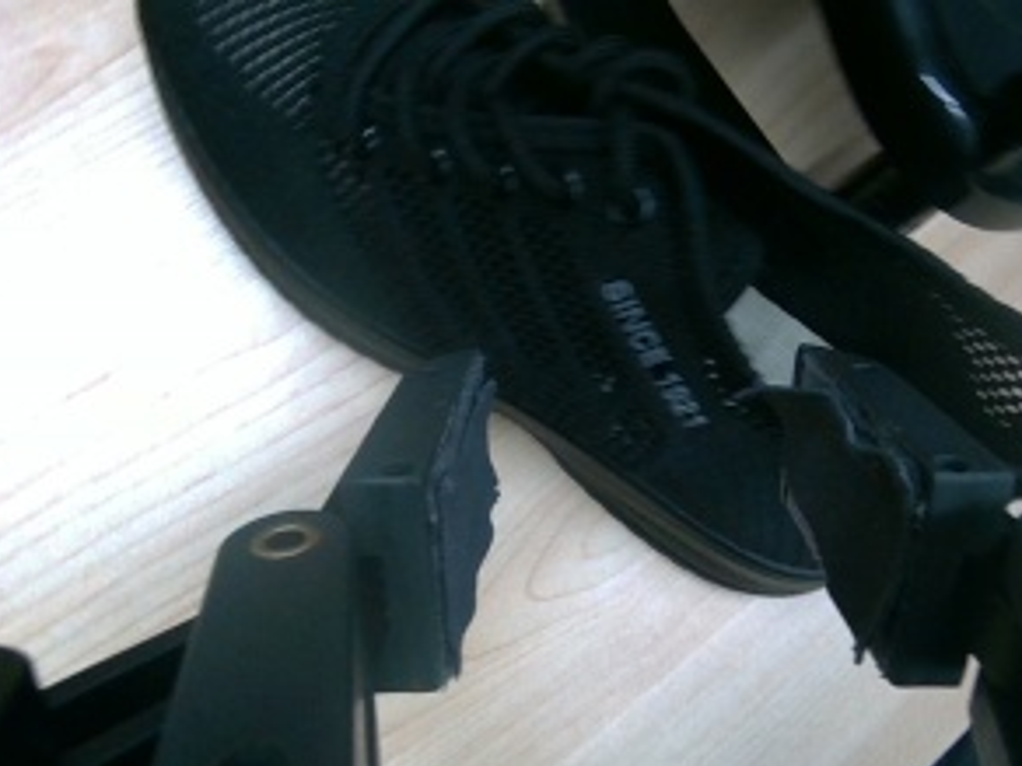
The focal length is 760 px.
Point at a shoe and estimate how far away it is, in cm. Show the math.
Position in the image: (484, 190)
Edges: (511, 415), (709, 117)
Size in pixels = sqrt((709 - 511)^2 + (415 - 117)^2) = 358 px
Actual size ≈ 9.0 cm
Distance = focal length * actual size / size in pixels = 760 * 9.0 / 358 = 19.1 cm
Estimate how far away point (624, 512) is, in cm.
23.5
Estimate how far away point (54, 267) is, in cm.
22.5
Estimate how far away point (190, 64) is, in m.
0.198
